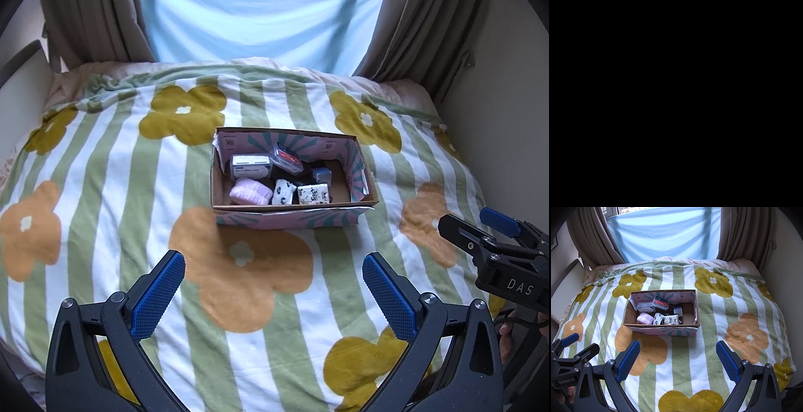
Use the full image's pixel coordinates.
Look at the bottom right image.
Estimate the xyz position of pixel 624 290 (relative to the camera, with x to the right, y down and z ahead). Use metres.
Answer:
(-0.311, -0.127, 0.500)

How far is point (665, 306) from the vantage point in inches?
16.02

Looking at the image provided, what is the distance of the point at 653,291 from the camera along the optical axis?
37.8cm

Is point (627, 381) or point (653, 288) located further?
point (653, 288)

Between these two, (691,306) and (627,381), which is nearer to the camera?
(627,381)

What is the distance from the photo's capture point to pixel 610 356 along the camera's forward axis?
0.959 ft

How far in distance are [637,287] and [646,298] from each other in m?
0.164

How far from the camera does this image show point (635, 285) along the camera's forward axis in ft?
1.722

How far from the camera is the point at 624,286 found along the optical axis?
0.523 metres

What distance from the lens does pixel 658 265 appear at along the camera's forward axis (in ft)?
1.916

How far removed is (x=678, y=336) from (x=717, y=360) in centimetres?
18.7

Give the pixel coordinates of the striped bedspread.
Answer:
[708, 349]

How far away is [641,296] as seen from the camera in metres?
0.392

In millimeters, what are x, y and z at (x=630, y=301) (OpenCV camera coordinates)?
(-198, -43, 377)

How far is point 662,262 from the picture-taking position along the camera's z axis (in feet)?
1.917

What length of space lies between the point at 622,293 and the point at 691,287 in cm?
38.8

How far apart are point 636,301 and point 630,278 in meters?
0.249
